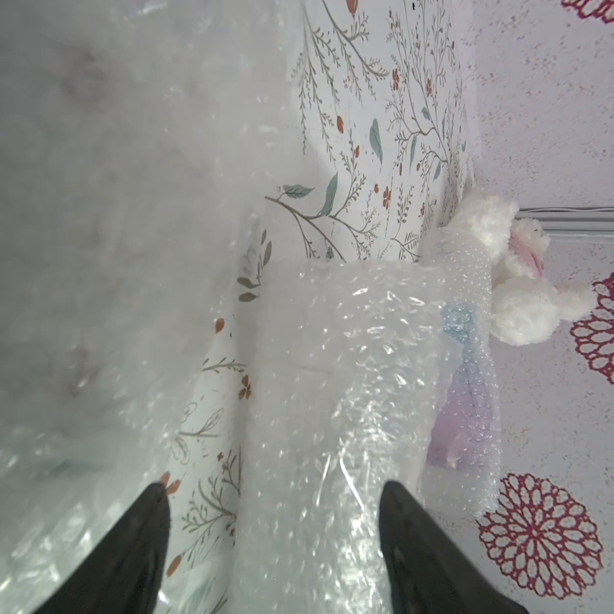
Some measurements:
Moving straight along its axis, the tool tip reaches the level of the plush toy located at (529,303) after twenty-six centimetres.
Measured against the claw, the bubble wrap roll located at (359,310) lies right.
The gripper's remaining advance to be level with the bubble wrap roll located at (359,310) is five centimetres.
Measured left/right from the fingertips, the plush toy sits twenty-six centimetres right.
